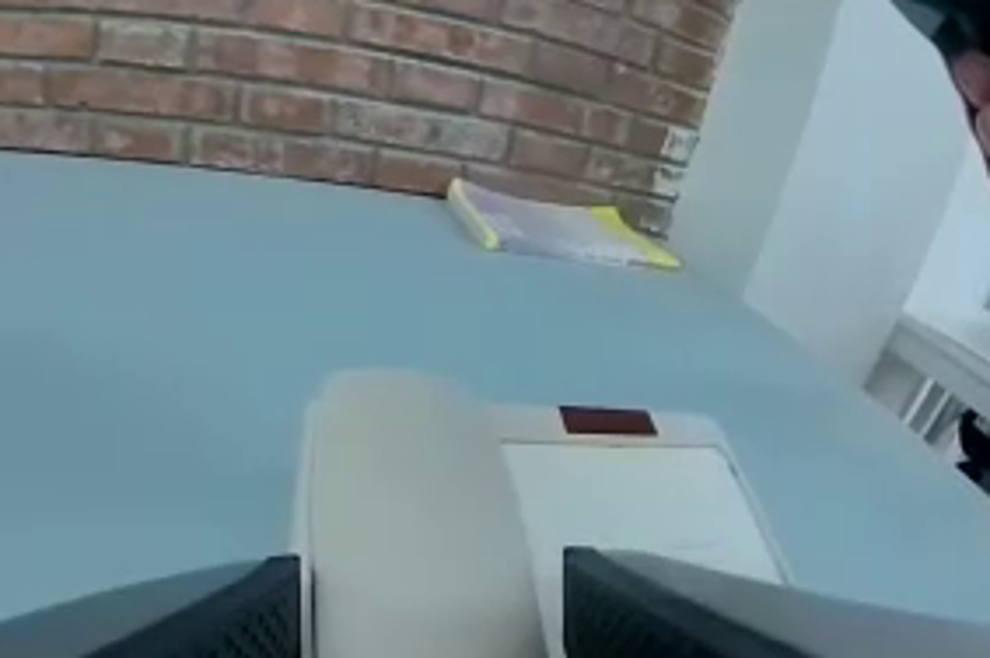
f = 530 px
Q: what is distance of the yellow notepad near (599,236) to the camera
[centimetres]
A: 65.0 cm.
